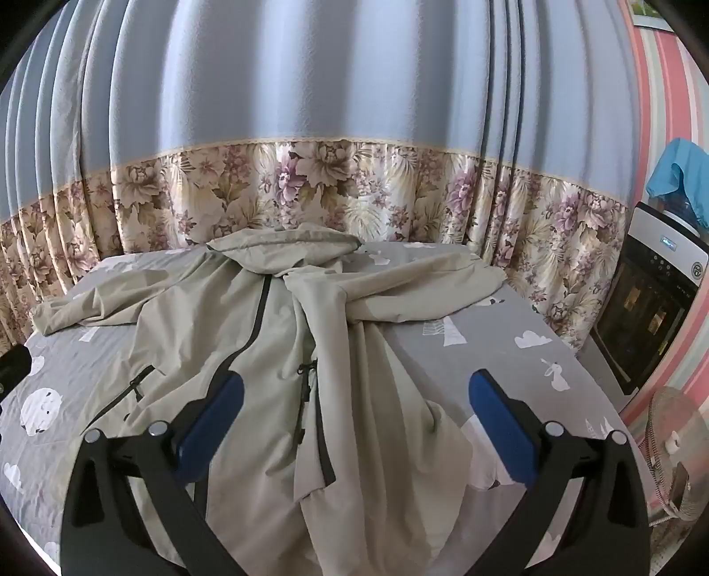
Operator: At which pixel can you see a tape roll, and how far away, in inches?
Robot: I don't see any tape roll in this image.
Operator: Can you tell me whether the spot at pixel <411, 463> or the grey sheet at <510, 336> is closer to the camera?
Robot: It looks like the spot at pixel <411, 463> is nearer.
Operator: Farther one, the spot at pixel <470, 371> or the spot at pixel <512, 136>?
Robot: The more distant is the spot at pixel <512, 136>.
